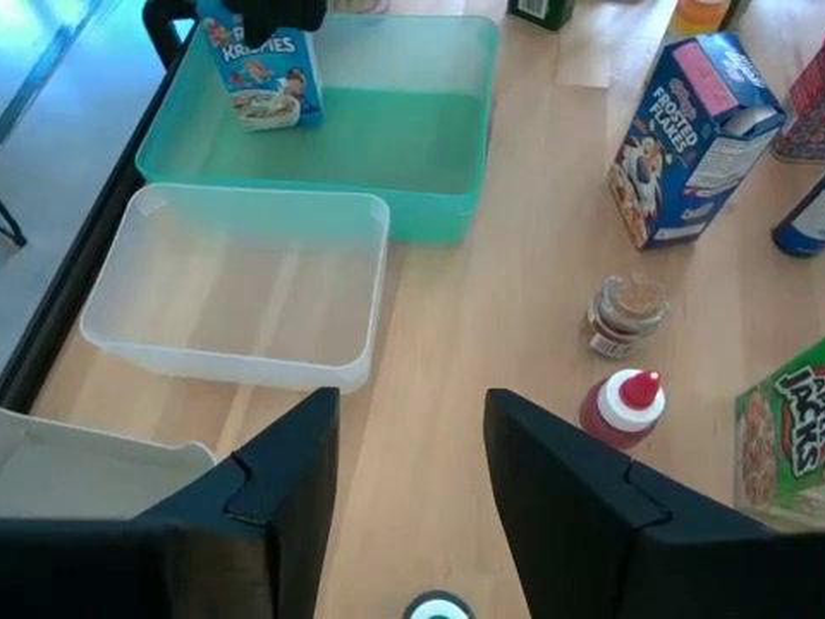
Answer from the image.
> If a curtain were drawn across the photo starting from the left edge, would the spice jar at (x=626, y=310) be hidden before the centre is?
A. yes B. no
B.
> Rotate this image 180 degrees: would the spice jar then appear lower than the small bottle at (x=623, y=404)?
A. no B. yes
B.
